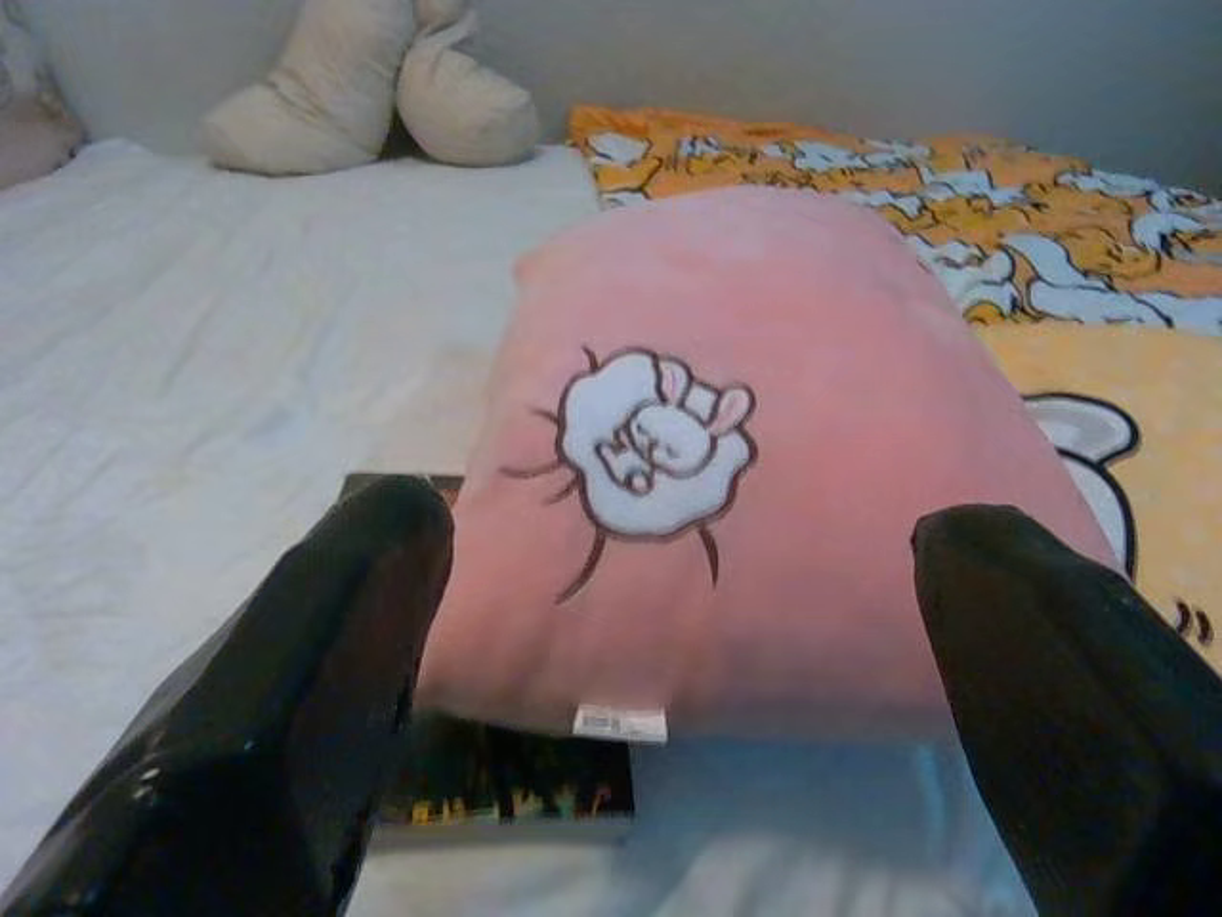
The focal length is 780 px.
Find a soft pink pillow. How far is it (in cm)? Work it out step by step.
Position in the image: (753, 339)
Edge pixels: (473, 455), (1063, 467)
Size in pixels = √((1063 − 473)² + (467 − 455)²) = 590 px
Physical size ≈ 22.5 cm
Depth = focal length × physical size ÷ size in pixels = 780 × 22.5 ÷ 590 = 29.7 cm
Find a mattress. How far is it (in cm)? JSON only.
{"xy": [226, 342], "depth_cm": 60.4}
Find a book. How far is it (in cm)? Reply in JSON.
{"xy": [472, 782], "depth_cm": 28.7}
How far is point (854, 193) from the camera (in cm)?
95.4
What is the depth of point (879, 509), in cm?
25.7
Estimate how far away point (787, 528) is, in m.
0.253
